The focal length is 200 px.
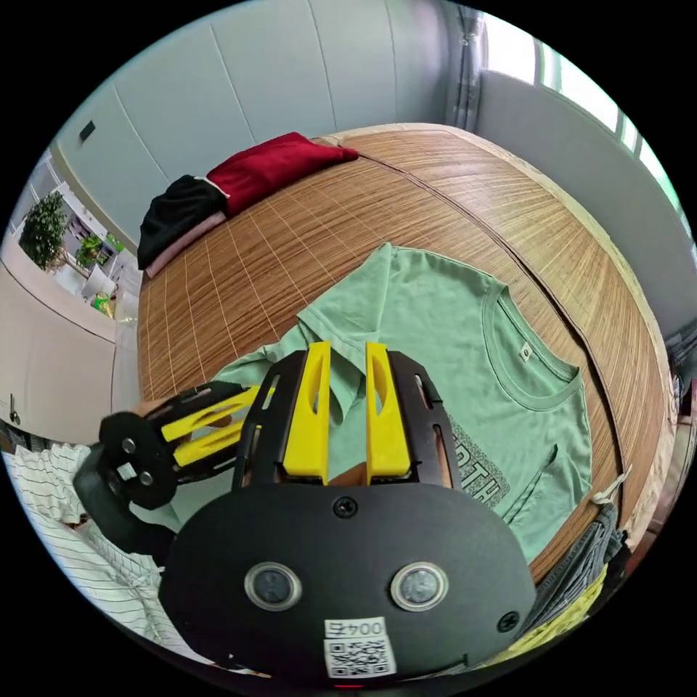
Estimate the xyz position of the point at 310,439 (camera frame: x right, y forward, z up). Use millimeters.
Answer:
(-15, 68, -31)

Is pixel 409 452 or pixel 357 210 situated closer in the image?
pixel 409 452

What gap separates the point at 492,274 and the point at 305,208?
441 mm

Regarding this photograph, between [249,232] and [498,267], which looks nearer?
[498,267]

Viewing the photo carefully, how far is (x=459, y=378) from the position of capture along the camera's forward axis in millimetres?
271

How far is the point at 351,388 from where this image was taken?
276 mm

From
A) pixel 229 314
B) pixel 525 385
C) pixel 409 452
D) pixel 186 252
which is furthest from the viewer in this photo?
pixel 186 252

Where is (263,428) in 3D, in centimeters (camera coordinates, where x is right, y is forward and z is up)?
(-3.3, 7.0, -2.9)

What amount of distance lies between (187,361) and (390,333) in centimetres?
37.4

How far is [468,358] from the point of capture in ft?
0.906

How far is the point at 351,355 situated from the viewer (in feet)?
0.933

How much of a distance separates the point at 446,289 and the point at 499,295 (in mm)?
105

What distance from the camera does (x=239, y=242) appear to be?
0.398 m

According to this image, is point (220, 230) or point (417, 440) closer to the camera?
point (417, 440)

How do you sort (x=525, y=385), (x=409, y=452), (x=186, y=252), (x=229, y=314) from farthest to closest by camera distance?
(x=186, y=252), (x=229, y=314), (x=525, y=385), (x=409, y=452)

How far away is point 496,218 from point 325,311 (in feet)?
1.607

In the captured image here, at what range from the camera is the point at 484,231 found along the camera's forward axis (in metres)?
0.346

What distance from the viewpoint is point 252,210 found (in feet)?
1.453

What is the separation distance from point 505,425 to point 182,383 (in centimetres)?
55.9

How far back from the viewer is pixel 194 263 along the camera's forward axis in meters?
0.397

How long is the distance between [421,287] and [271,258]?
293mm

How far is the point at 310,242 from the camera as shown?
36.8 cm

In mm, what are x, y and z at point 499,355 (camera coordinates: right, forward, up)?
(238, 272, -5)
